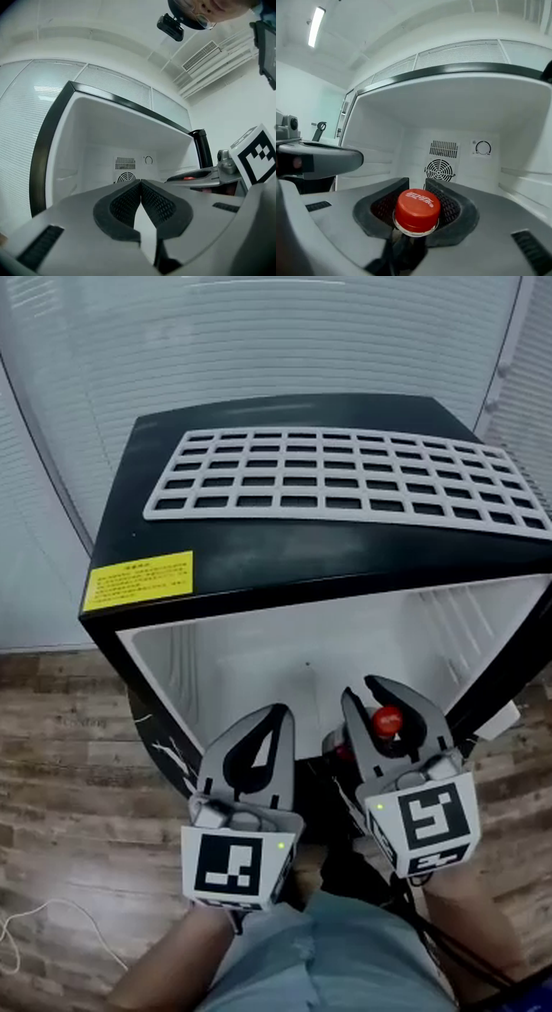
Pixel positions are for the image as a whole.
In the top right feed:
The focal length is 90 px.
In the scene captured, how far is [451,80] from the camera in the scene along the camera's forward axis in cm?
9.6

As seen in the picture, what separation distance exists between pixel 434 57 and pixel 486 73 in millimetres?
1261

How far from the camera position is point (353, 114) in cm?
19.2

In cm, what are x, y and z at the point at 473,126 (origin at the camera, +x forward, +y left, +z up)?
(20.4, -15.3, 2.9)

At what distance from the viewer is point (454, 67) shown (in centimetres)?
9.1

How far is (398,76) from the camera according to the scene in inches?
5.30

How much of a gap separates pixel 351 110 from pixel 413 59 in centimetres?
142.9

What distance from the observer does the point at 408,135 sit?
1.146 ft

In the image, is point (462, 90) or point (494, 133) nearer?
point (462, 90)

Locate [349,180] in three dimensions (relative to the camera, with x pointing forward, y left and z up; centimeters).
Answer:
(19.7, 16.5, -11.0)

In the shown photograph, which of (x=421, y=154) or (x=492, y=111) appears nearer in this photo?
(x=492, y=111)

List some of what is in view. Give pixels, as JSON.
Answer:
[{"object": "red cap", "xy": [417, 209]}]

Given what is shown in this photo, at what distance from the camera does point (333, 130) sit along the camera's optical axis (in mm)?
2651

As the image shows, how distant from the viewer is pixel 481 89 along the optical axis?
9.1 centimetres

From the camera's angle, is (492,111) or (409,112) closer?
(492,111)

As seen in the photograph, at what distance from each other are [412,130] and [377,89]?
0.209 metres

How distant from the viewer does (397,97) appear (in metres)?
0.164

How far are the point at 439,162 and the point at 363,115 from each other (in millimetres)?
258
